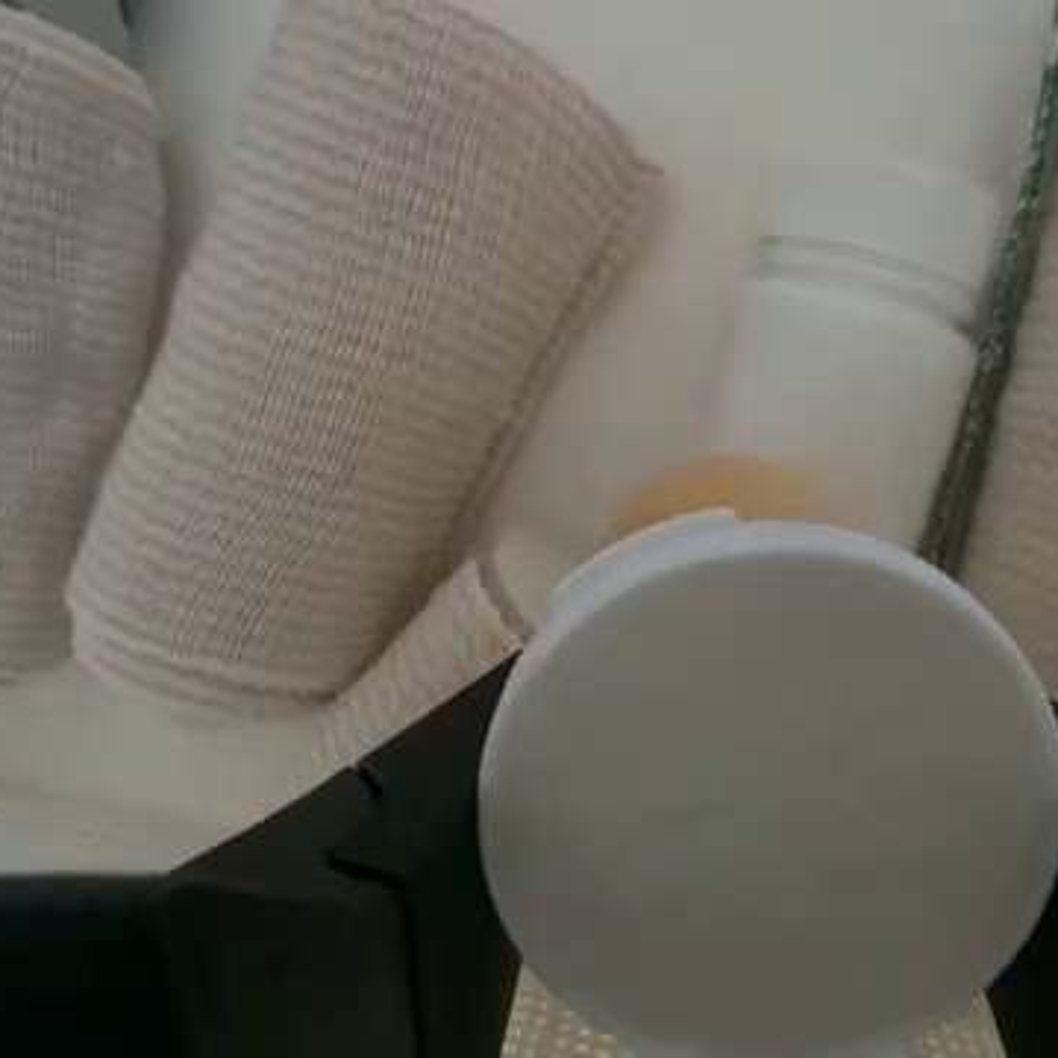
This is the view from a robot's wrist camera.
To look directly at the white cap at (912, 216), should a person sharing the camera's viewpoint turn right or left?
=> right
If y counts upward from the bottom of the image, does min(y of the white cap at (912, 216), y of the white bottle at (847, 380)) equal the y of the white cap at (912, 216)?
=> no
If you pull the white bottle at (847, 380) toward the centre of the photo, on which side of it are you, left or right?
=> left
